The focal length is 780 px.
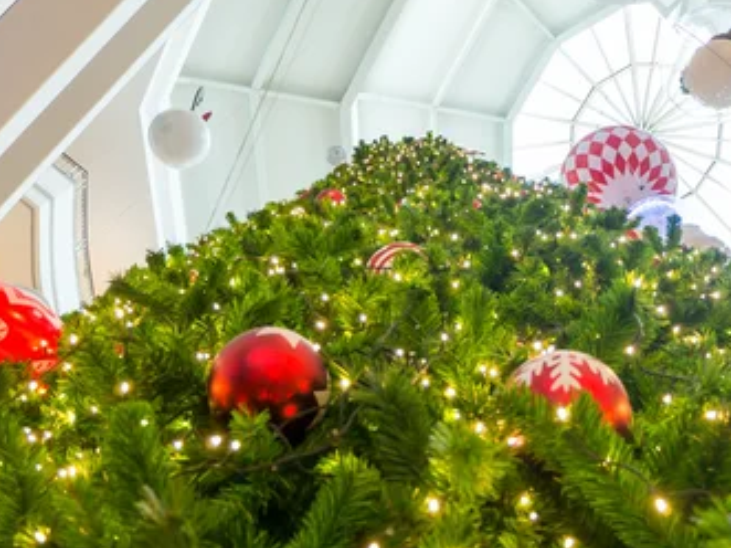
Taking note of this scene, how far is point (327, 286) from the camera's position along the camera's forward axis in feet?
7.49

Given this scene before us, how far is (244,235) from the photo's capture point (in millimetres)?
3353

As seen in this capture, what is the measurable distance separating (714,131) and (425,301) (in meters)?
14.7

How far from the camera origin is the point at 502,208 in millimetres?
4340

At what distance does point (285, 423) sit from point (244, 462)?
0.12 m

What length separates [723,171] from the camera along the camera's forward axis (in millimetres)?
14747

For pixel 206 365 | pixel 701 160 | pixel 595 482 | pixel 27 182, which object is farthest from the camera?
pixel 701 160

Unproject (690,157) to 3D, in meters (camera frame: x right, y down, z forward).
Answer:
(6.26, -2.23, 14.86)

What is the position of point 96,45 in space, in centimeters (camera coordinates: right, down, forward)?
(-183, -155, 562)

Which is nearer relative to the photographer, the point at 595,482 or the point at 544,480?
the point at 595,482

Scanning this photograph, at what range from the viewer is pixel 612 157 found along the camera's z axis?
23.3 feet

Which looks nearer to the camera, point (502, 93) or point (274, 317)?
point (274, 317)

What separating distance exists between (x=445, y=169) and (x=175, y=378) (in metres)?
4.39

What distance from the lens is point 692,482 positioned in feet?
3.26

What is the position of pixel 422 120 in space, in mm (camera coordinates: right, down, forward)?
(1040, -2709, 14081)

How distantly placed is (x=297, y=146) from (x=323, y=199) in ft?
30.5

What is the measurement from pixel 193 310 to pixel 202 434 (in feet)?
1.93

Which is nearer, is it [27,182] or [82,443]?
[82,443]

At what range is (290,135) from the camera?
525 inches

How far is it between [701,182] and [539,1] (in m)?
4.65

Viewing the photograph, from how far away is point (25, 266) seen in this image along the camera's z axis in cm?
917

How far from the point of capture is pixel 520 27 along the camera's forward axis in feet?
46.1

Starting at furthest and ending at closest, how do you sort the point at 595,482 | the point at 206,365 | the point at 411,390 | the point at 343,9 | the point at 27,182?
the point at 343,9 → the point at 27,182 → the point at 206,365 → the point at 411,390 → the point at 595,482
